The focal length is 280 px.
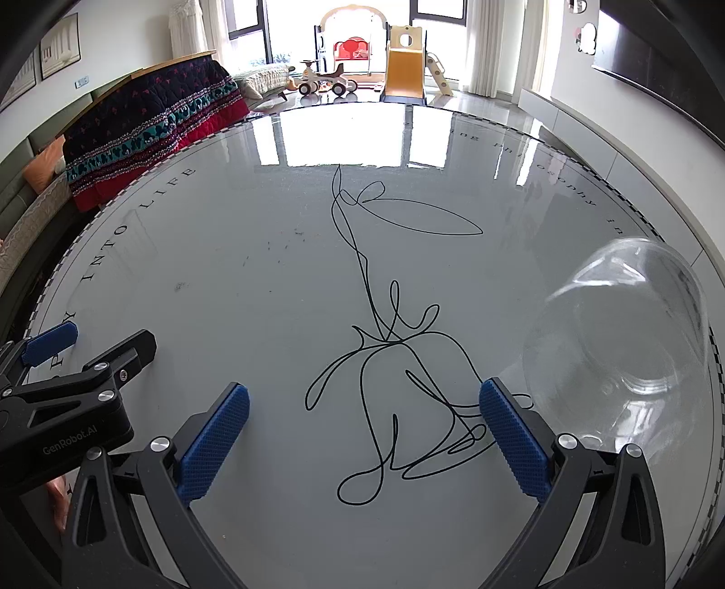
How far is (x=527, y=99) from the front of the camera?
4.476 feet

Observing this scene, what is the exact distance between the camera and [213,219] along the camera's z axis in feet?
0.629

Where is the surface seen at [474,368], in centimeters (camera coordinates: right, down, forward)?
(5.1, 2.8, 12.0)

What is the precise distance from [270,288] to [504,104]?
11.361 ft

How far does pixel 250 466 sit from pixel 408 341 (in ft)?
0.300

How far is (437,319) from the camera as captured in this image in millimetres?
135

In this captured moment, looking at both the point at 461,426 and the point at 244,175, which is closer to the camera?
the point at 461,426

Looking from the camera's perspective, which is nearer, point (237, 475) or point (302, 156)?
point (237, 475)

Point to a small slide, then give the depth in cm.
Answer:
(403, 73), 173.7 cm

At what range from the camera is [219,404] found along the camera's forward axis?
86 mm

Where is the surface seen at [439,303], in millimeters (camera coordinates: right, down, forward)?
(40, -2, 141)

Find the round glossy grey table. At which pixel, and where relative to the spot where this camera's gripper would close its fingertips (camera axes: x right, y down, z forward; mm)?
(254, 281), offset (-64, -51, 23)

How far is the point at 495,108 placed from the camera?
2.026 m

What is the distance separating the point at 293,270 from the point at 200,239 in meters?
0.089

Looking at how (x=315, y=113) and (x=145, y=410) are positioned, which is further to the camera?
(x=315, y=113)

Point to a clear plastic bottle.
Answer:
[621, 331]

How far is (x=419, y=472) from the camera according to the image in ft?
0.310

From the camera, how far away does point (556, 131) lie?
1165 mm

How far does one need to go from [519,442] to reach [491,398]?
2.7 centimetres

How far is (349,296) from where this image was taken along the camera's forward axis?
0.144 meters
